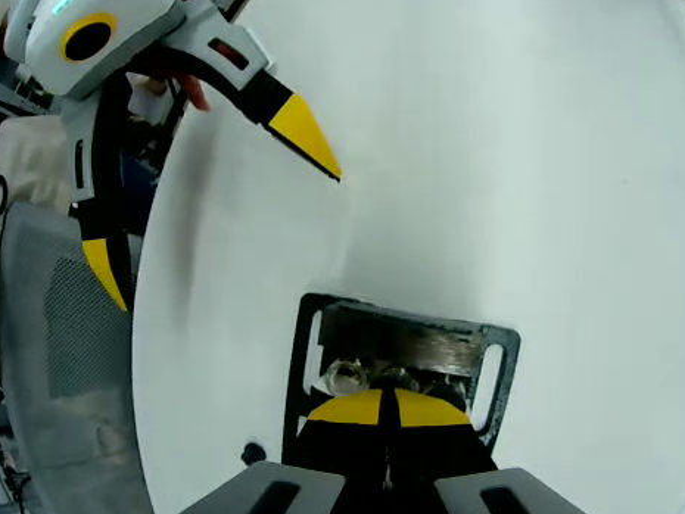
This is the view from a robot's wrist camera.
What depth would a depth sensor at the camera report for the dark vise located at (x=410, y=346)?
approximately 13.7 cm
Quick one: the surface at (x=634, y=206) or the surface at (x=137, y=385), which is farther out from the camera?
the surface at (x=137, y=385)
In this picture, how far from the camera is the surface at (x=280, y=267)?
approximately 20.8 cm
What's the range from the camera to the surface at (x=391, y=87)?
approximately 20.3 cm
What distance separates the dark vise located at (x=410, y=346) from the surface at (x=391, y=87)?
approximately 17.9 cm
What's the depth to the surface at (x=304, y=181)?
approximately 21.2 cm
Next, the distance between the surface at (x=634, y=206) and the surface at (x=643, y=205).
approximately 1.0 cm
